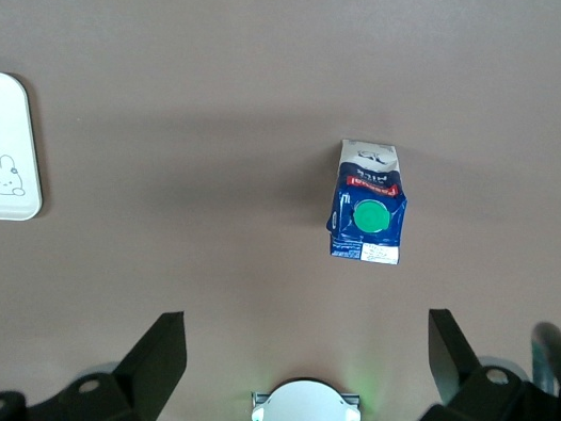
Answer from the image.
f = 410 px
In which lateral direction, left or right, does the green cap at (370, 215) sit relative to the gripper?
That's right.
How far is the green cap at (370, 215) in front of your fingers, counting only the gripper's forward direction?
Something like 23.9 centimeters.
